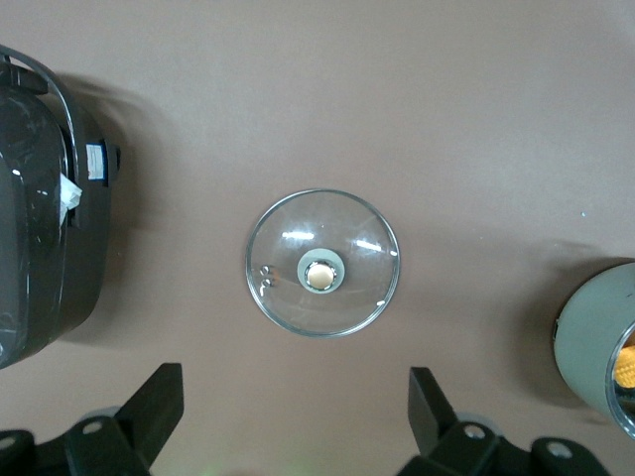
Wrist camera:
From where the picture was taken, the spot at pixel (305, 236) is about 24 inches away.
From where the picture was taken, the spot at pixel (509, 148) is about 23 inches away.
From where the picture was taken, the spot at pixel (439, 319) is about 25 inches away.
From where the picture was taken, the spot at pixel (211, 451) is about 26 inches away.
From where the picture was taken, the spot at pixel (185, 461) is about 27 inches away.
